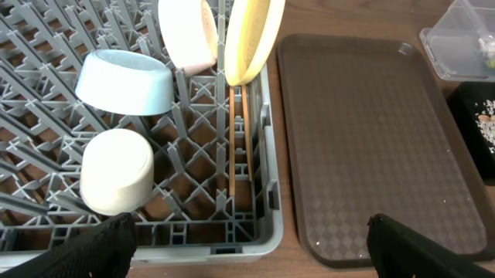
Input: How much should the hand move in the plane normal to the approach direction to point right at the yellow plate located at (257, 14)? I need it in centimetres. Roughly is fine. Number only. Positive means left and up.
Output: (-1, +7)
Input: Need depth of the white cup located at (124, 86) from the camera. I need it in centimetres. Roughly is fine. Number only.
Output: 28
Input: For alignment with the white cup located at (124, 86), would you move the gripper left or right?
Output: left
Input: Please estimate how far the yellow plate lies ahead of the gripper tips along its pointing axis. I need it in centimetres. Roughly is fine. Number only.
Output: 26
